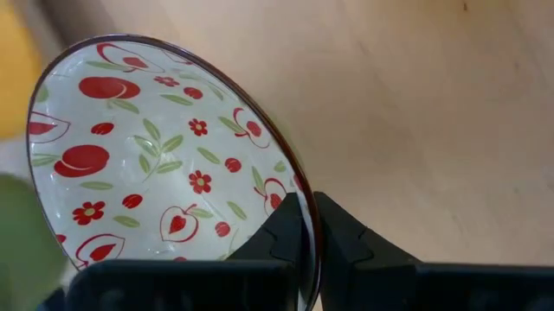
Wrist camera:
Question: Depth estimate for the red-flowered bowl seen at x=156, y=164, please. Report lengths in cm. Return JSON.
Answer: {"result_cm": 14.3}

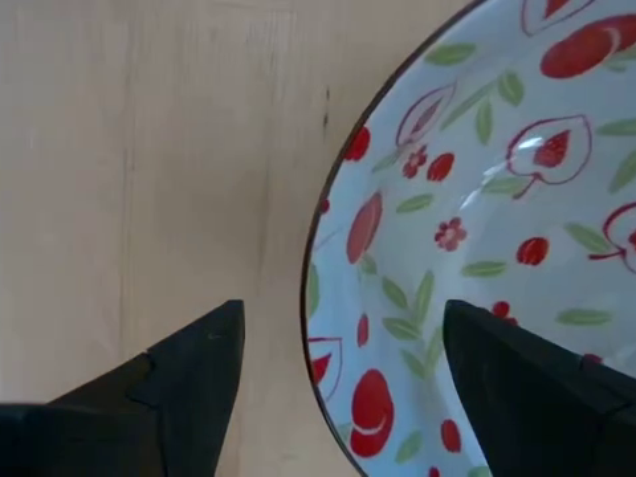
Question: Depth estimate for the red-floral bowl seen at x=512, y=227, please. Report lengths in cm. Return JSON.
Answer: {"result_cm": 13.0}

